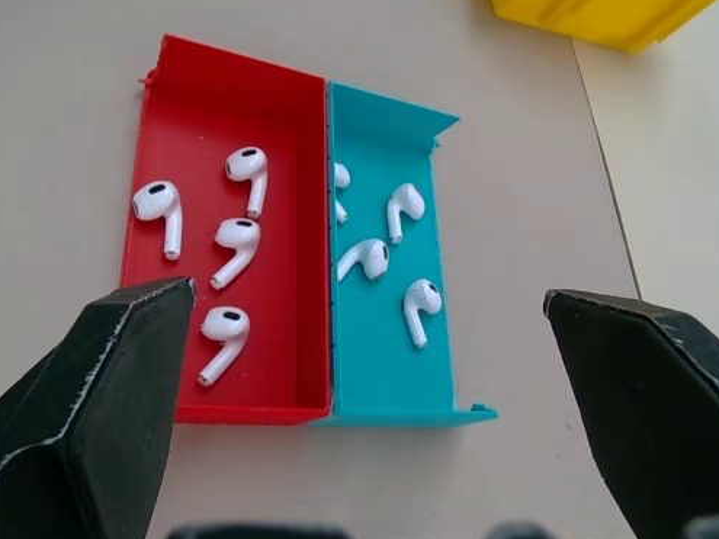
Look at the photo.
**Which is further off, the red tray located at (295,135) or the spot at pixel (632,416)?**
The red tray located at (295,135) is further.

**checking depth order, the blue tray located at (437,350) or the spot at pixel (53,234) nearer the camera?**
Going with the spot at pixel (53,234).

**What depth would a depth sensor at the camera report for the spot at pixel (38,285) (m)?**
It's about 0.203 meters away.

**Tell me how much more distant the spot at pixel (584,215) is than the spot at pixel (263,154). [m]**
It's 0.085 meters farther away.

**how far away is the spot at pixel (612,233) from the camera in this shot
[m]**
Looks like 0.353 meters.

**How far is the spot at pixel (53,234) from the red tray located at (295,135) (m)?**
Around 0.116 meters.

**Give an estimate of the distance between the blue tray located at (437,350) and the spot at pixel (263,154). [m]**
roughly 0.120 meters

